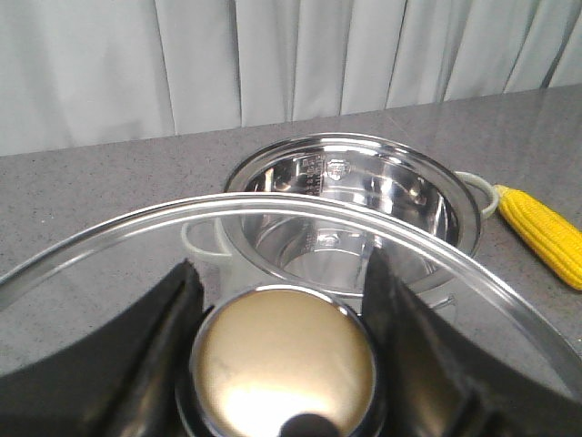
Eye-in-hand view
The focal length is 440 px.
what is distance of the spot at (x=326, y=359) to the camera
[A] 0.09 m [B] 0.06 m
A
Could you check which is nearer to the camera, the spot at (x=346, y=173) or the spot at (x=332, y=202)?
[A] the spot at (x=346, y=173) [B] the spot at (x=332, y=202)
B
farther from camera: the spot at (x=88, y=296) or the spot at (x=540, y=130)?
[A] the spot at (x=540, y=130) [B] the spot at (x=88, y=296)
A
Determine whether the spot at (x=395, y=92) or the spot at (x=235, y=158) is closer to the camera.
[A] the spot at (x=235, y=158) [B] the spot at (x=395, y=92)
A
